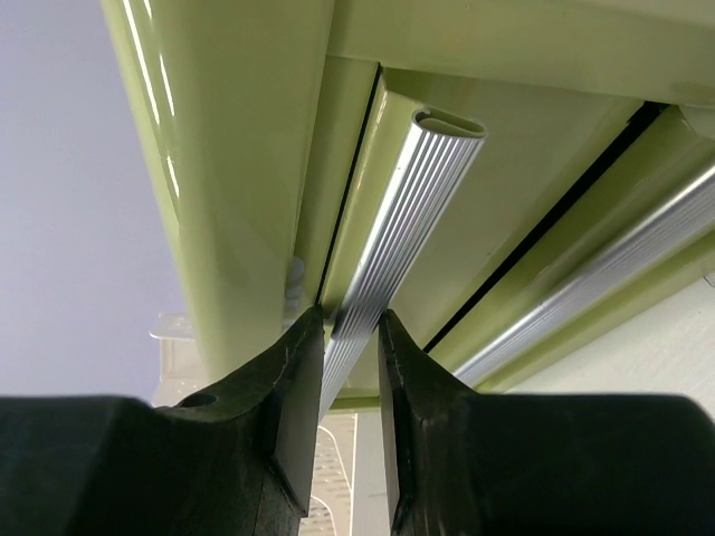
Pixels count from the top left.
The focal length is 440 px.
**Question:** I want to know how far the ribbed handle at (391, 246) is from the camera. In mm, please. No need to be exact. Reply in plain English.
**Answer:** Depth: 101 mm.

**Question:** What is the distance between the camera and pixel (136, 293) (mm)? No need to be exact. Reply in plain English.
**Answer:** Around 499 mm.

**Question:** does pixel (325, 175) sit further than 40 mm away from the lens
Reply YES or NO.
**Answer:** YES

**Question:** Between pixel (544, 102) and pixel (113, 260), which is at greater depth? Reply in plain English.
**Answer:** Pixel (113, 260) is the farther one.

**Question:** Can you tell me whether pixel (82, 69) or pixel (306, 480) is closer to the camera? Reply in plain English.
**Answer:** Pixel (306, 480) is closer.

